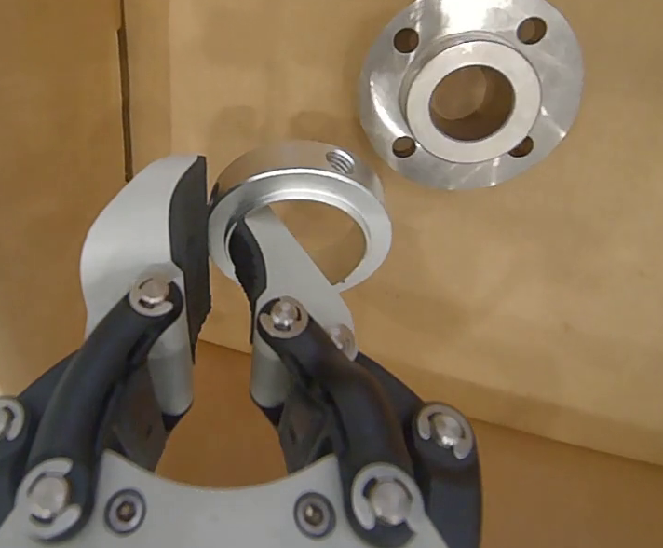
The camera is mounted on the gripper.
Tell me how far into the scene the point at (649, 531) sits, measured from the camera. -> Roughly 0.172 metres
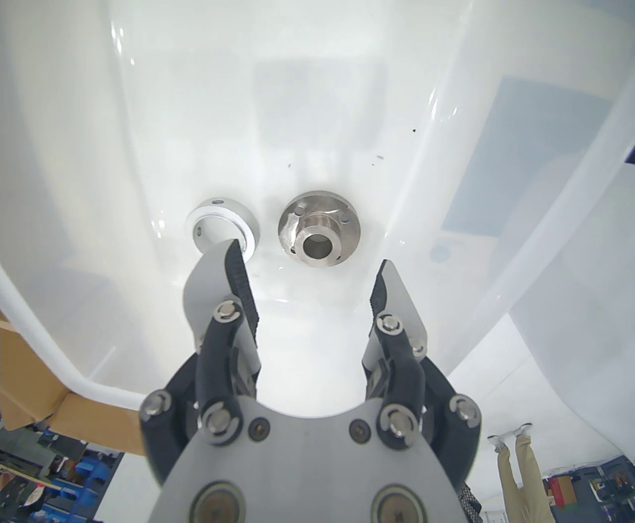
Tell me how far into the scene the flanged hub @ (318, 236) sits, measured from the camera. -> Roughly 0.148 metres
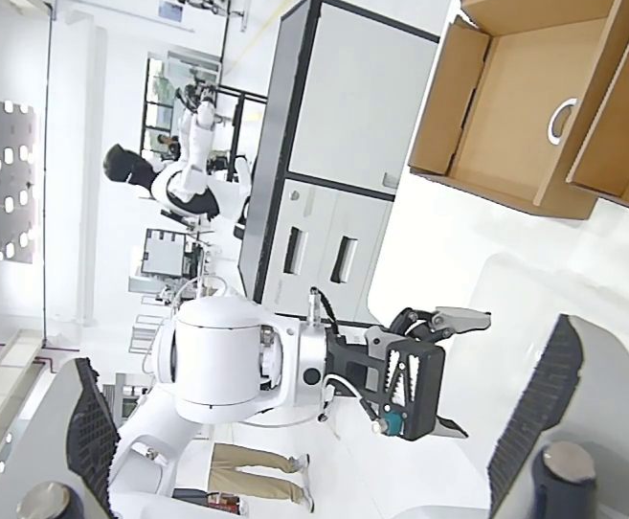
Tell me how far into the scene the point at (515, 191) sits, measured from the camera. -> Roughly 0.596 metres
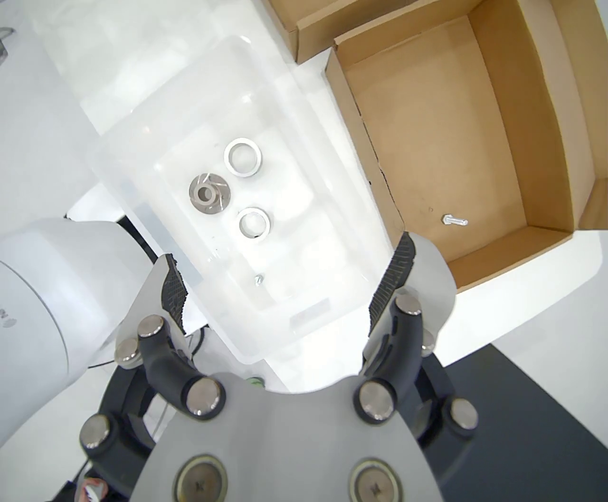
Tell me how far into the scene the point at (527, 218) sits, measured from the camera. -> Roughly 0.313 metres
